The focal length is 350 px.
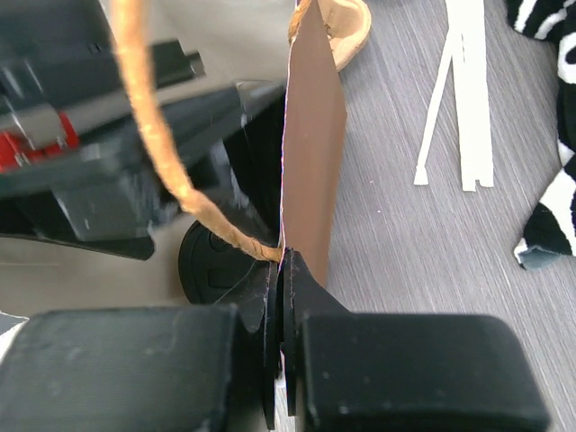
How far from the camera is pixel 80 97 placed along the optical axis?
9.0 centimetres

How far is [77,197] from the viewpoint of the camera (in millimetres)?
71

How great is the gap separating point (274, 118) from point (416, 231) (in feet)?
0.948

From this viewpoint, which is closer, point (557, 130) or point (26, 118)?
point (26, 118)

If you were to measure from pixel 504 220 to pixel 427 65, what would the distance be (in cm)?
20.0

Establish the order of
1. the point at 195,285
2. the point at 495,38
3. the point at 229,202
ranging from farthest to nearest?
1. the point at 495,38
2. the point at 195,285
3. the point at 229,202

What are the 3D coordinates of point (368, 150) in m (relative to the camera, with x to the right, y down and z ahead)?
(0.091, -0.075, 0.405)

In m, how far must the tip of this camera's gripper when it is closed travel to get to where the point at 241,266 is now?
0.100

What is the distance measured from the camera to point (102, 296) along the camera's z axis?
21.8cm

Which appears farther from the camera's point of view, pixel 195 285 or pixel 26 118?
pixel 195 285

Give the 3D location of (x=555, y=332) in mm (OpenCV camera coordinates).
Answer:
(274, 120, 359)

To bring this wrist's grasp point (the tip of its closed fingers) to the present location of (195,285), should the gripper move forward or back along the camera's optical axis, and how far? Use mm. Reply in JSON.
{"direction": "forward", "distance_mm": 98}

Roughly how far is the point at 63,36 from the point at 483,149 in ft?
1.332

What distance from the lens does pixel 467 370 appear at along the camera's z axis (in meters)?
0.032

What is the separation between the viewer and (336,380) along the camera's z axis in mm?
35

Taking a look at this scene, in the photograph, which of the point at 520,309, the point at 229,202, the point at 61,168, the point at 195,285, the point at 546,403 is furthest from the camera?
the point at 520,309

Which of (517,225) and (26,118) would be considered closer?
(26,118)

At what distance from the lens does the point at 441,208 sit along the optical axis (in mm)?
388

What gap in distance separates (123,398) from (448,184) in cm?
41.3

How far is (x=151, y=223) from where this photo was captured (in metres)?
0.072

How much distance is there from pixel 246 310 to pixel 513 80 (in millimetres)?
459

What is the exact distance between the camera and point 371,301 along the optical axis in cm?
37.7

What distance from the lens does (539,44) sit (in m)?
0.411

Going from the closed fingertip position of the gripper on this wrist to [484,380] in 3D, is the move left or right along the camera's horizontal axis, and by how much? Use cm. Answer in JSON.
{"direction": "right", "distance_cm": 2.0}

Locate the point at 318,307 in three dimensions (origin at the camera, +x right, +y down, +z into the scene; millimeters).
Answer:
(7, 22, 85)

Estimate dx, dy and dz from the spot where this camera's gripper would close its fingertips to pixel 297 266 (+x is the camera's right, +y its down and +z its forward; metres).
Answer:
(0.005, -0.001, -0.031)

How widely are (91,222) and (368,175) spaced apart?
0.356 m
